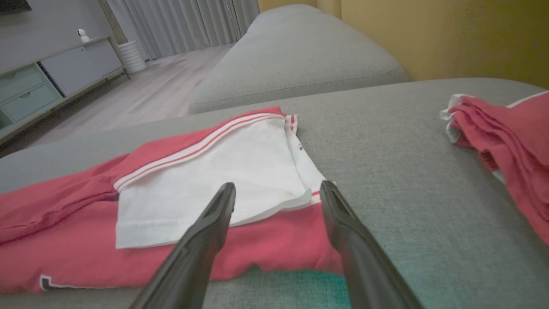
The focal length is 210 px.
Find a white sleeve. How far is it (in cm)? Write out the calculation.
Pixel: (206, 176)
Endpoints: (118, 206), (306, 153)
Size in the image = √((306 - 118)² + (206 - 153)²) = 195 px
True size ≈ 15.5 cm
Depth = focal length × true size / size in the image = 210 × 15.5 / 195 = 16.7 cm
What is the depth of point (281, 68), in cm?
52.1
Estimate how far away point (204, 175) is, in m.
0.18
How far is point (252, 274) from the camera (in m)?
0.13
